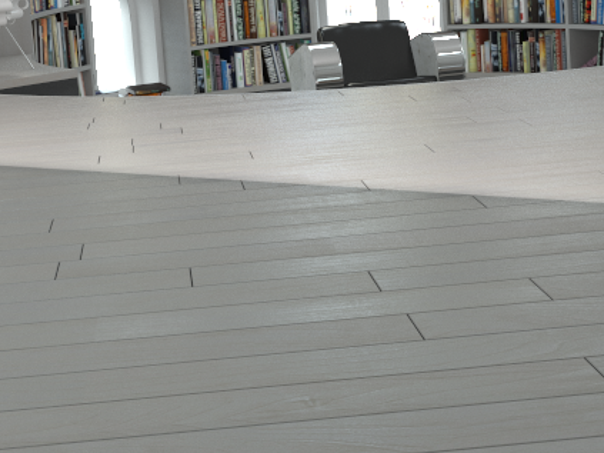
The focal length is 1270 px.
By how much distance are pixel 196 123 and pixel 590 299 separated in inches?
87.6

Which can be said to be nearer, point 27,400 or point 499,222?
point 27,400

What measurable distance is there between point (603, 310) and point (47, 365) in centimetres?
86

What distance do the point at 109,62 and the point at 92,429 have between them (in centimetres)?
2827

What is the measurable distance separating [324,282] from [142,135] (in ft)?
5.97

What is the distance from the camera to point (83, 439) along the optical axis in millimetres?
1663

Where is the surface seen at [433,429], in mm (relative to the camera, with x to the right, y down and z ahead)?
(161, 249, 1639)

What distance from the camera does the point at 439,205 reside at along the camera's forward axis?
280 cm

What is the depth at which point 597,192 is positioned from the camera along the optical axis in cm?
283

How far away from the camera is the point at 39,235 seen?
276cm

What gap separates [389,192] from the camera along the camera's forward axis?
9.70 ft

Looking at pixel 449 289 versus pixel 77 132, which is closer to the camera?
pixel 449 289

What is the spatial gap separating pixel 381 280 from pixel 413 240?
27cm

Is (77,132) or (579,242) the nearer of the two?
(579,242)

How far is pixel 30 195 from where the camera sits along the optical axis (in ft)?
10.5

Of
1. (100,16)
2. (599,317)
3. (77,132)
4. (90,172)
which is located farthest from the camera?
(100,16)

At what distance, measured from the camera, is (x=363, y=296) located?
2192 mm

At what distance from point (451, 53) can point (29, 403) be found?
5.25 meters

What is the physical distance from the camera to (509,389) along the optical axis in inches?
69.1

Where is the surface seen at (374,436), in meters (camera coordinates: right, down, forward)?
(0.09, 0.26, 1.63)

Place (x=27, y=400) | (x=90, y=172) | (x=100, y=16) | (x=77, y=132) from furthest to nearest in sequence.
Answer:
(x=100, y=16), (x=77, y=132), (x=90, y=172), (x=27, y=400)

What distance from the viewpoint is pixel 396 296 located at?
218cm

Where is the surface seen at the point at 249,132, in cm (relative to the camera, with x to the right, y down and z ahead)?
(-16, -29, 390)
